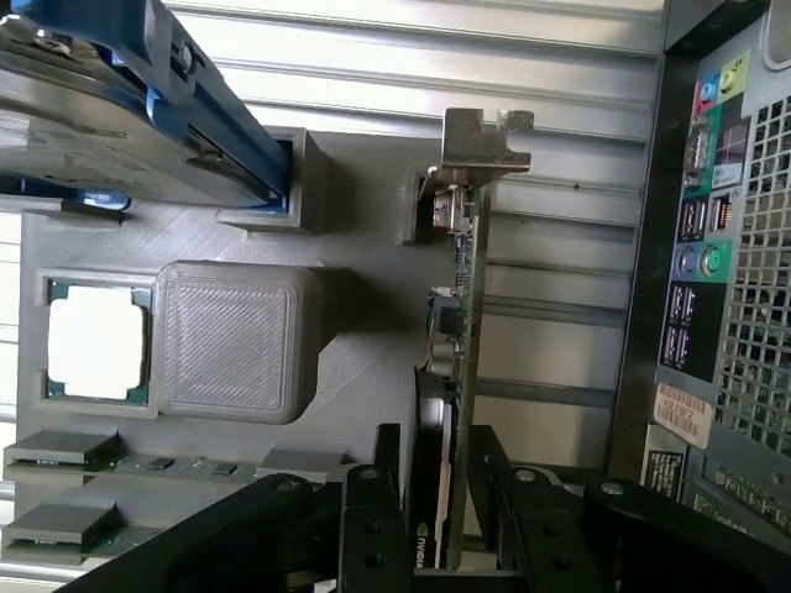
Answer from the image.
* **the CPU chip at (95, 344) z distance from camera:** 213 millimeters
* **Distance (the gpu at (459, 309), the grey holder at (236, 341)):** 85 millimeters
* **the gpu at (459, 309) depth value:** 155 millimeters
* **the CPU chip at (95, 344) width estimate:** 43 millimeters
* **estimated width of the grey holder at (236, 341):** 29 millimeters
